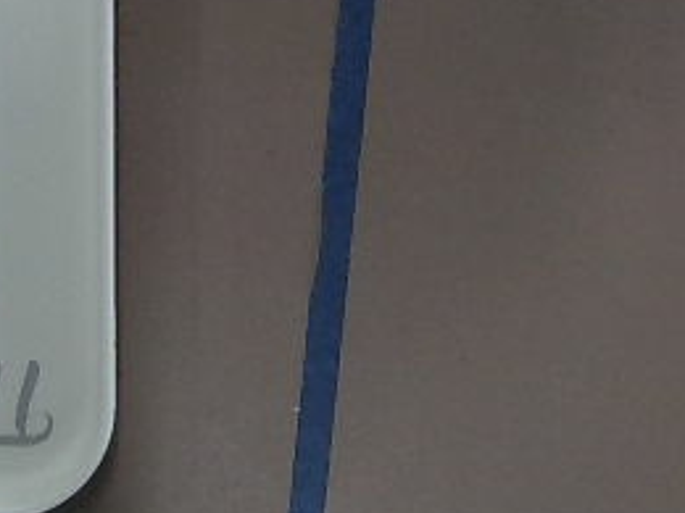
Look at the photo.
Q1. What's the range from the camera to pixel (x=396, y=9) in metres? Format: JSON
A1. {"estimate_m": 0.341}

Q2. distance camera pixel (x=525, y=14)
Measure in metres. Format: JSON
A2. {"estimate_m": 0.343}

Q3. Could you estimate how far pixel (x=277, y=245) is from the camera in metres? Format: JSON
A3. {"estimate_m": 0.347}

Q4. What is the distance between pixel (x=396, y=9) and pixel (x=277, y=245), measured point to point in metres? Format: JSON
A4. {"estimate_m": 0.075}

